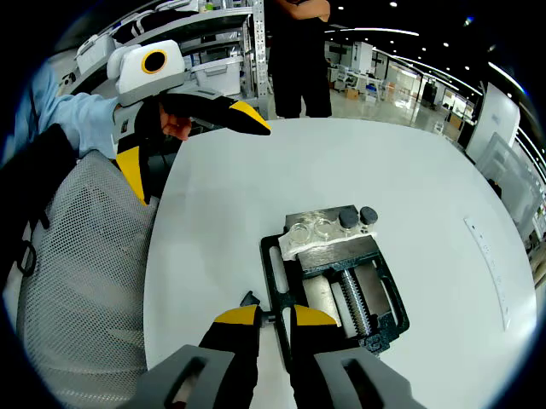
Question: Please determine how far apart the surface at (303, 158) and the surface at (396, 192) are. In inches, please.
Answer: 7 in

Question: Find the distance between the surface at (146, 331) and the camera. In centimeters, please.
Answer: 13 cm

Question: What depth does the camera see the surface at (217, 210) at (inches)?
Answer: 10 in

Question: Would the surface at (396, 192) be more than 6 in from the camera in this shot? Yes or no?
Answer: Yes

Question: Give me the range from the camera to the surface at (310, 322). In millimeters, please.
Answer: 81 mm

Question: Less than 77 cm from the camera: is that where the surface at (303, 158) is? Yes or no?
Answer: Yes

